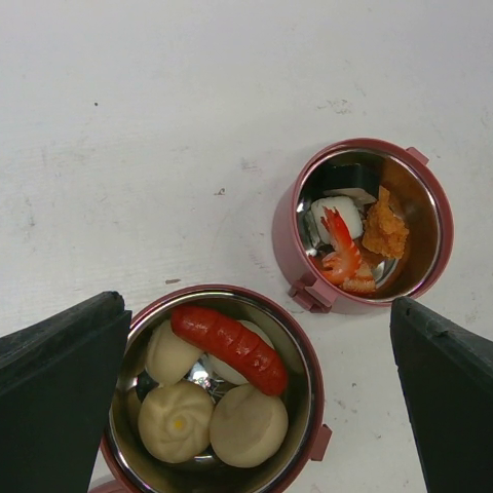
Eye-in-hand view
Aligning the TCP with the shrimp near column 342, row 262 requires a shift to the right.
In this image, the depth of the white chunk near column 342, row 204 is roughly 40 centimetres.
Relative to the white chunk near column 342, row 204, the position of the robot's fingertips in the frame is lower.
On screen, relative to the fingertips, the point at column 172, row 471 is lower.
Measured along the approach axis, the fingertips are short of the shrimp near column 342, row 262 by 16 centimetres.
